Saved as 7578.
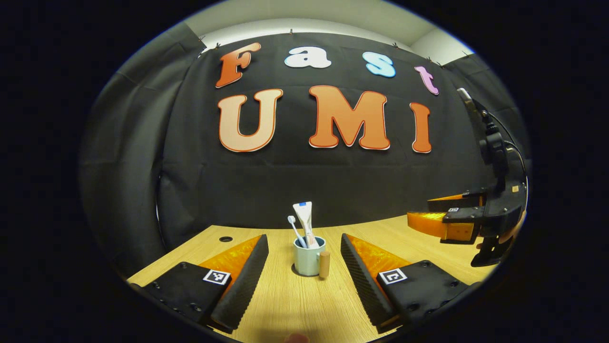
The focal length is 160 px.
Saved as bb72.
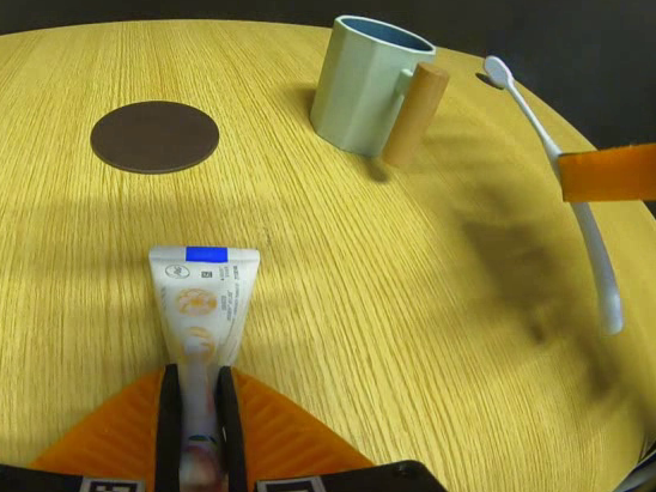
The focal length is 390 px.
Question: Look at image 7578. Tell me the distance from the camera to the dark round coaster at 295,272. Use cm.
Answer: 32.6 cm

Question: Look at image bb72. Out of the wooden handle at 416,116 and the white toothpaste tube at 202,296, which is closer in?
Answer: The white toothpaste tube

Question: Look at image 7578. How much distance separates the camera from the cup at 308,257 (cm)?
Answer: 30.4 cm

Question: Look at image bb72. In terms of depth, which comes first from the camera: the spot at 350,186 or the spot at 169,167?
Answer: The spot at 169,167

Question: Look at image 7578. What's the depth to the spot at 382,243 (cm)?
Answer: 43.7 cm

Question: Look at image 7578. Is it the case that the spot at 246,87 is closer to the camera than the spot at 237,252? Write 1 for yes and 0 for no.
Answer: 0

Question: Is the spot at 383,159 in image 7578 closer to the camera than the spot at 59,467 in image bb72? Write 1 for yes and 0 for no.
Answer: 0

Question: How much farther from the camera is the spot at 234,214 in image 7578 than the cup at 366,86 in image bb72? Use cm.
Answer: 41.2 cm

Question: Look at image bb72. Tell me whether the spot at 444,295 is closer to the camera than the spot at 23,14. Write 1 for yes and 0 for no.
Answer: 1

